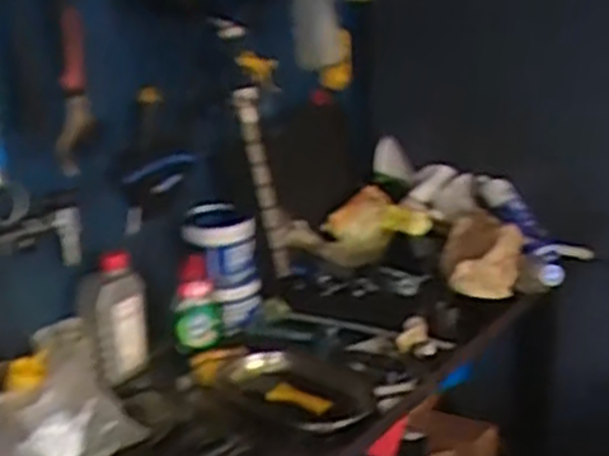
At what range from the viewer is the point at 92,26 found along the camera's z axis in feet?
3.297

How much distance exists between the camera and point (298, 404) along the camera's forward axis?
1.033 meters

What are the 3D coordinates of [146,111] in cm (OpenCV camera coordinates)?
(-21.6, -16.0, 113.7)

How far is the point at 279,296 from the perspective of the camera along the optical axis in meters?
1.286

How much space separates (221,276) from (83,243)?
8.51 inches

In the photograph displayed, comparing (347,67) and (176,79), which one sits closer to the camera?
(176,79)

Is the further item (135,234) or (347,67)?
(347,67)

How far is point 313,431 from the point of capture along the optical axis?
0.970m

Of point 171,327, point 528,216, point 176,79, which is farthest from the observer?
point 528,216

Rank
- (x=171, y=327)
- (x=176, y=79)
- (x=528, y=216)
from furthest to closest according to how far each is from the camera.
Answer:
1. (x=528, y=216)
2. (x=171, y=327)
3. (x=176, y=79)

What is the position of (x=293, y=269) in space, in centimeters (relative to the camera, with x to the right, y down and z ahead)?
(-1.8, 6.5, 128.3)

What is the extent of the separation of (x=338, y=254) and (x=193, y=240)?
32.1 cm

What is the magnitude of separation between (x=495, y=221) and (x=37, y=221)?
2.436 feet

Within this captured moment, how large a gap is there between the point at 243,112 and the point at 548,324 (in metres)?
0.589

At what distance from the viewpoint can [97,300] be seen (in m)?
1.063

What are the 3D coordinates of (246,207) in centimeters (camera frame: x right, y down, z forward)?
(-9.1, -3.2, 128.8)

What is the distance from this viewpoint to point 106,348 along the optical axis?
1094mm

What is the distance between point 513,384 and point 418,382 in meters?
0.406

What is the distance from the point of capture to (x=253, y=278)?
1.270 meters

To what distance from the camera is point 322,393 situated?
103.9 centimetres

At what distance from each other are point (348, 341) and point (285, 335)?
9.6 cm

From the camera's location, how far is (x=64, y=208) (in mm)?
1061

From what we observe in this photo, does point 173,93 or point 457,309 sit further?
point 457,309
